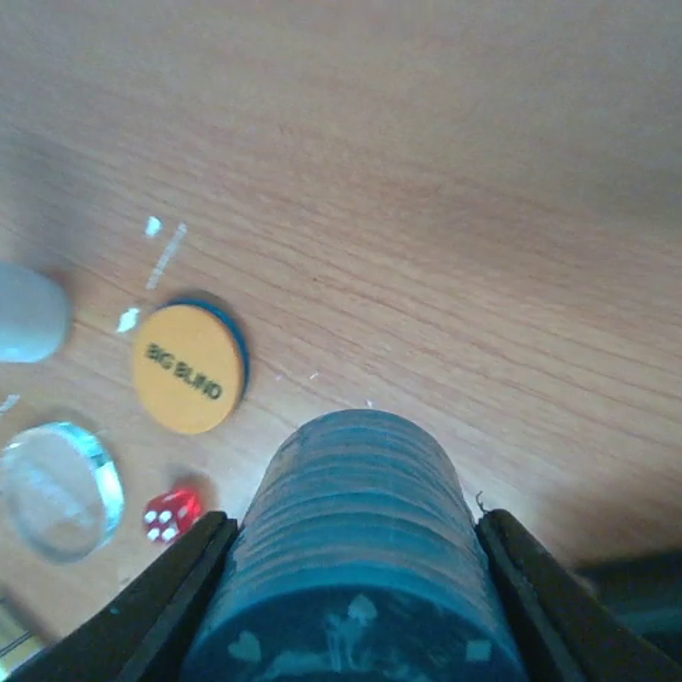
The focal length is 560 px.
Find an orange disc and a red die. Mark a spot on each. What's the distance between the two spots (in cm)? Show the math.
Orange disc: at (186, 355), depth ≈ 20.7 cm
Red die: at (171, 512), depth ≈ 20.8 cm
Difference across the image ≈ 5.9 cm
Depth difference = 20.8 − 20.7 = 0.1 cm
Distance = √(difference across the image² + depth difference²) = √(5.9² + 0.1²) = 5.9 cm
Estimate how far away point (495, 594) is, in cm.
6.5
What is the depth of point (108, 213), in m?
0.221
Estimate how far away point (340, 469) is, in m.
0.079
